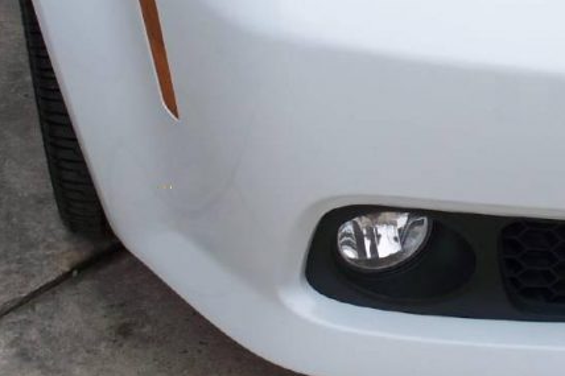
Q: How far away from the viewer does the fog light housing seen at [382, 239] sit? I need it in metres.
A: 1.56 metres
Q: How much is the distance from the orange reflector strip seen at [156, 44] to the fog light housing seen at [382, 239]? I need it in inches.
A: 11 inches
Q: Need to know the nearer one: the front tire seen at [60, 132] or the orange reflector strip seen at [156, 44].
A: The orange reflector strip
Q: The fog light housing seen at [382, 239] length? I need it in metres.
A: 0.09 metres
